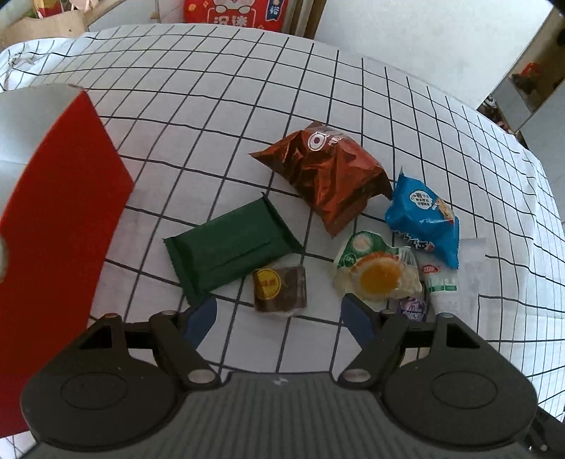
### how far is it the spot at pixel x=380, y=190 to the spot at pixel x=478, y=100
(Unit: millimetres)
1197

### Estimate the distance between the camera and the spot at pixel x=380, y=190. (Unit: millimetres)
197

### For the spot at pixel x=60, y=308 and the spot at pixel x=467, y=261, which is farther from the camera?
spot at pixel x=467, y=261

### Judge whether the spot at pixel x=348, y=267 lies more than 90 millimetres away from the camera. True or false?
true

